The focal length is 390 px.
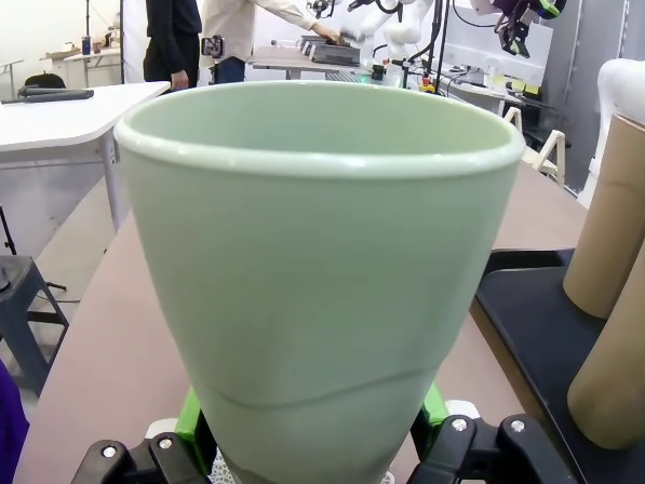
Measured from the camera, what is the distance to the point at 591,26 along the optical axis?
2536 mm

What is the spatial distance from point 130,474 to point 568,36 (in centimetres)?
421.6

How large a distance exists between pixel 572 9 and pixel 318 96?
13.624 ft

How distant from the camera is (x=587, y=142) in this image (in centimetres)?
294.4

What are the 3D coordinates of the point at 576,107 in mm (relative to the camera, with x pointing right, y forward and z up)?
(2400, 3000, 1274)

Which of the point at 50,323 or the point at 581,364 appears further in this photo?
the point at 50,323

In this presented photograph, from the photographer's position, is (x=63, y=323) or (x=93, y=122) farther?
(x=63, y=323)

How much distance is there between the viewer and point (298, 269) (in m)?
0.053

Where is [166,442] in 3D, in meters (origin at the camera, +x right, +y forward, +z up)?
(-0.042, 0.090, -0.054)

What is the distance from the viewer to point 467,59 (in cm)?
202.7

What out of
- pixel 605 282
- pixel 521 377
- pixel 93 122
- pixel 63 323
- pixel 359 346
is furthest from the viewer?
pixel 63 323

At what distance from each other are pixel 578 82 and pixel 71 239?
4.202 metres

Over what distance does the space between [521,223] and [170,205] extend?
1.432 ft

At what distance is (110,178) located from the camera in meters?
0.916

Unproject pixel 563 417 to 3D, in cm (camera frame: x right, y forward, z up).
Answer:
(14.6, 18.8, -10.6)

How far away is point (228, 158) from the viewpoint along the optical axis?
0.048 meters

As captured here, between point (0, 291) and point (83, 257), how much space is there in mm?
944

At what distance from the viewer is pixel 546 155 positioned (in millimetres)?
1342

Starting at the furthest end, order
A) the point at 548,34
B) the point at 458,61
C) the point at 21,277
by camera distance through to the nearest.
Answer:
the point at 458,61, the point at 548,34, the point at 21,277

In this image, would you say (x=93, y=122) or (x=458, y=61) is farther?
(x=458, y=61)

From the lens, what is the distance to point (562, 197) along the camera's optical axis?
504 mm

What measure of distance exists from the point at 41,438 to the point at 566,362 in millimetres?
328

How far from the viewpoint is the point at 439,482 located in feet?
0.244
